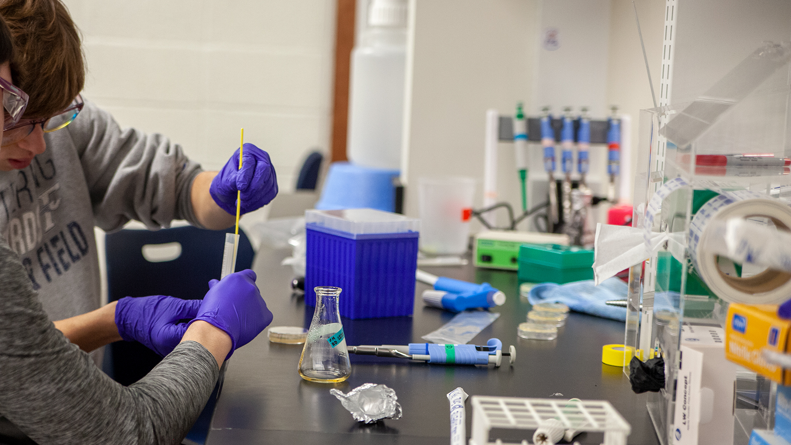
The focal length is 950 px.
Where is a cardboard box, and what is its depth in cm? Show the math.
Location: (704, 388)
Opposite edges: (704, 326), (704, 442)
Span in the image = 442 - 326 = 116 px
True span ≈ 12.9 cm
Depth = focal length · true span / span in the image = 950 · 12.9 / 116 = 105.6 cm
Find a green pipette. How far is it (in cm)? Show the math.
Location: (521, 150)
Opposite edges: (519, 102), (524, 212)
Span in the image = √((524 - 519)² + (212 - 102)²) = 110 px
True span ≈ 24.9 cm
Depth = focal length · true span / span in the image = 950 · 24.9 / 110 = 215.0 cm
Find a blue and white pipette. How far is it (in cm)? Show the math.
Location: (441, 354)
Opposite edges: (346, 350), (515, 355)
Span in the image = √((515 - 346)² + (355 - 350)²) = 169 px
True span ≈ 23.2 cm
Depth = focal length · true span / span in the image = 950 · 23.2 / 169 = 130.4 cm
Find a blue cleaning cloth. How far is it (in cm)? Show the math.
Location: (596, 297)
Opposite edges: (529, 293), (678, 302)
Span in the image = √((678 - 529)² + (302 - 293)²) = 149 px
True span ≈ 25.7 cm
Depth = focal length · true span / span in the image = 950 · 25.7 / 149 = 163.9 cm
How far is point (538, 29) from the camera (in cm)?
227.8
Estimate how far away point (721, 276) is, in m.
1.02
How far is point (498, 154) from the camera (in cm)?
224.0
